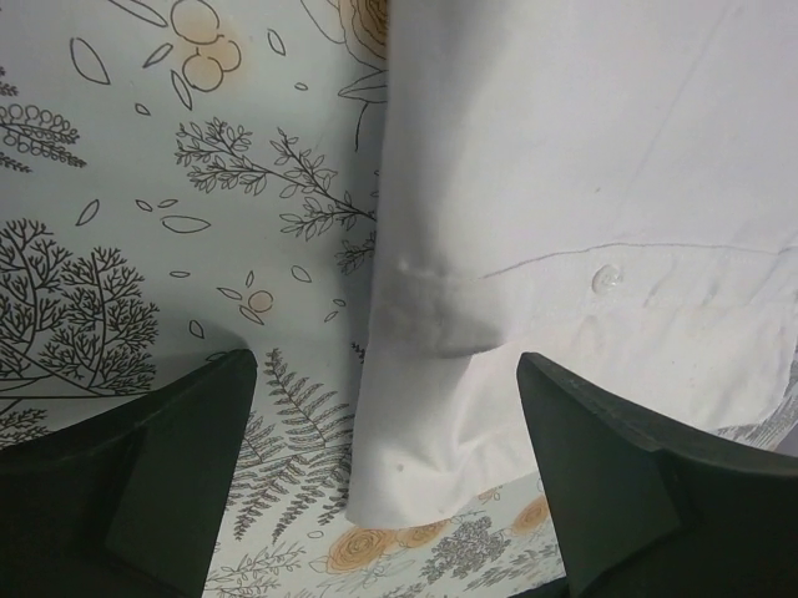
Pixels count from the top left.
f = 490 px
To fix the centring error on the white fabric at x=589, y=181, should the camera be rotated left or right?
Right

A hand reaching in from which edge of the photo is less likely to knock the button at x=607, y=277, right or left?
Left

